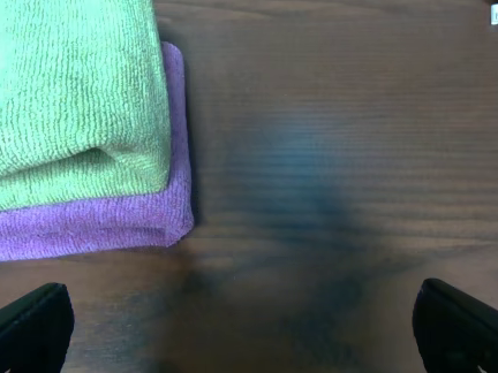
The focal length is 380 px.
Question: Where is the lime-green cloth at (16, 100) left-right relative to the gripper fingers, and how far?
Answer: Left by 8cm.

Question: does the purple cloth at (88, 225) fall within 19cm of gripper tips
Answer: Yep.

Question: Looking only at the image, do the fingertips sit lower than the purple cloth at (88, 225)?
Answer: Yep.

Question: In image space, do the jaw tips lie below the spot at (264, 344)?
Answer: Nope.

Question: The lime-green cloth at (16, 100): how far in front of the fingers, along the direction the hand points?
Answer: About 6cm.

